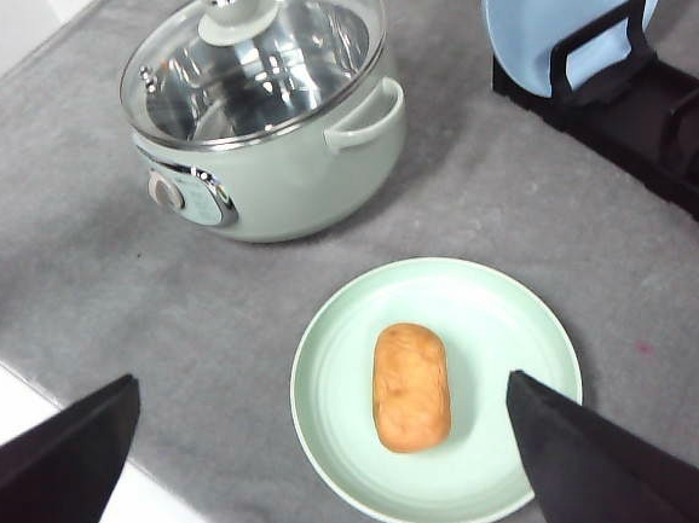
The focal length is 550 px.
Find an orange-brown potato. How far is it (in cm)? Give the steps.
Position in the image: (412, 414)
Endpoints: (411, 324), (411, 451)
Span in the image = 451 - 324 = 127 px
Physical span ≈ 8.6 cm
Depth = focal length × physical span / span in the image = 550 × 8.6 / 127 = 37.2 cm
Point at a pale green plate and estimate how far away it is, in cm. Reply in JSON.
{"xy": [458, 484], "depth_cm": 35.8}
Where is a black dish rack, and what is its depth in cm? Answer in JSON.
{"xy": [635, 110], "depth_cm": 50.2}
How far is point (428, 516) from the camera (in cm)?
34.6
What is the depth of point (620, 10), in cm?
48.6
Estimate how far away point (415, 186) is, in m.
0.52
